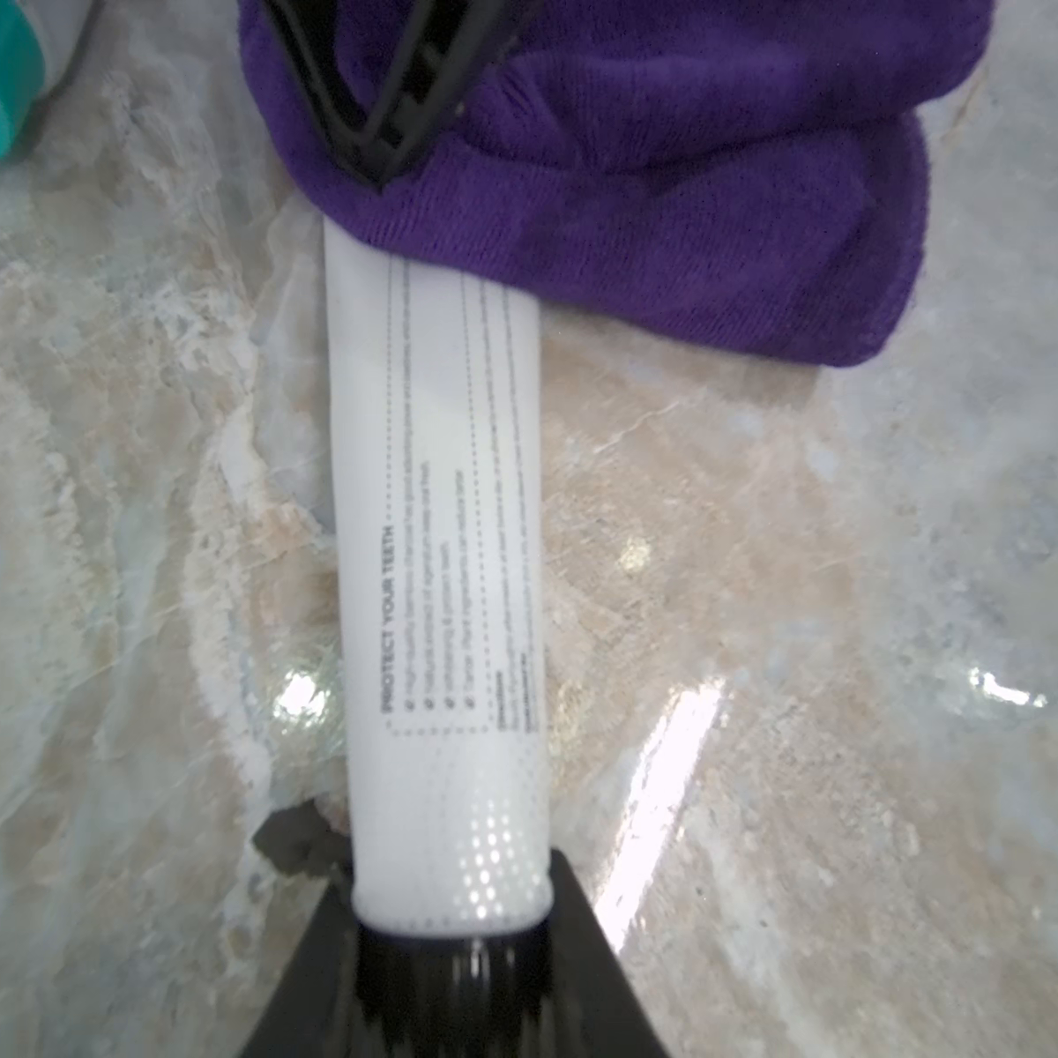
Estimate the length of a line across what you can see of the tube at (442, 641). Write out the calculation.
Physical span ≈ 10.5 cm
Edges: (431, 266), (451, 937)
Span in the image = √((451 - 431)² + (937 - 266)²) = 671 px
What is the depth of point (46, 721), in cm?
10.0
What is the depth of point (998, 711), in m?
0.12
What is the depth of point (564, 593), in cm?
11.5
